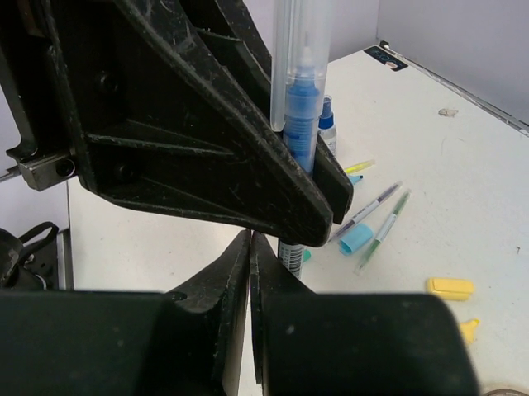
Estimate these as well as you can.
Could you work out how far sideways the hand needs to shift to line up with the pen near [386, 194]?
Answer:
It's 17.8 centimeters right.
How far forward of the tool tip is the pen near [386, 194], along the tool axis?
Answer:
22.0 centimeters forward.
